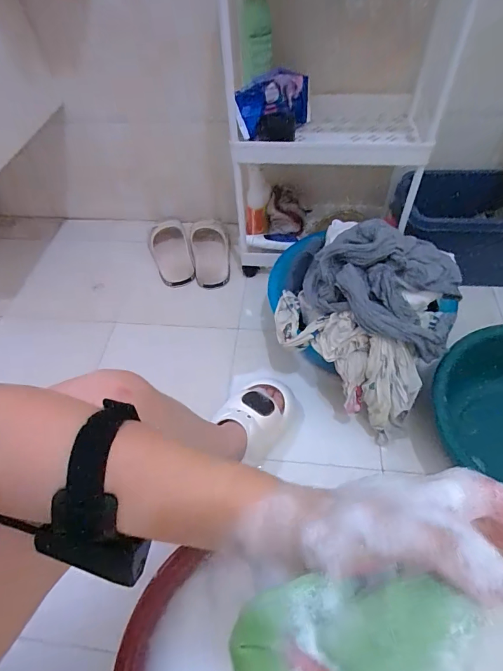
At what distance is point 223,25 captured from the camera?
692 mm

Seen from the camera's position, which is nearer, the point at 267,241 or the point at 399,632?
the point at 399,632

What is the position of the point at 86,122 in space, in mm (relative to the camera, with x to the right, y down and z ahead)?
(-412, -529, 958)

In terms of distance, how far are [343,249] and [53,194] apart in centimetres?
97.5

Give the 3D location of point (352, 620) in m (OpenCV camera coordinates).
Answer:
(0.042, 0.120, 0.162)

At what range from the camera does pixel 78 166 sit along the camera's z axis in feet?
3.62

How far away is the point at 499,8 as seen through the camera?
2.079 ft

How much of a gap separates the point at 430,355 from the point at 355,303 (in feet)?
0.58

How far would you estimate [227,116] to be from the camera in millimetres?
935

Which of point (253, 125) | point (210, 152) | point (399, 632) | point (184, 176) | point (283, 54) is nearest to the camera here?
point (399, 632)

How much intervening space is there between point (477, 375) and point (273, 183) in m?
0.62

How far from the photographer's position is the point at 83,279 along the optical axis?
3.378 ft

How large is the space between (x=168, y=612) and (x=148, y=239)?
85.5 centimetres

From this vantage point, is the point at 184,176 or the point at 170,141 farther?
the point at 184,176

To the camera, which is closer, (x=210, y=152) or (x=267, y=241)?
(x=267, y=241)

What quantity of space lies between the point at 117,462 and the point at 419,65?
867mm

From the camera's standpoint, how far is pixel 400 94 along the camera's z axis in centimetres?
79.0

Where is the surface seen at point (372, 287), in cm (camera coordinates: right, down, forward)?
(19.4, -7.7, 61.7)

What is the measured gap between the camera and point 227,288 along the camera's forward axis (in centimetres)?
96.2

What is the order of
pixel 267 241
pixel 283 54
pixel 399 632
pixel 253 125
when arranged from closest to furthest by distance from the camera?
pixel 399 632, pixel 283 54, pixel 253 125, pixel 267 241

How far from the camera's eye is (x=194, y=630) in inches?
19.39

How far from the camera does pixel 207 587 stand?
1.693 feet

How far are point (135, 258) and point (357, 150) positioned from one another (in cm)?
61.6
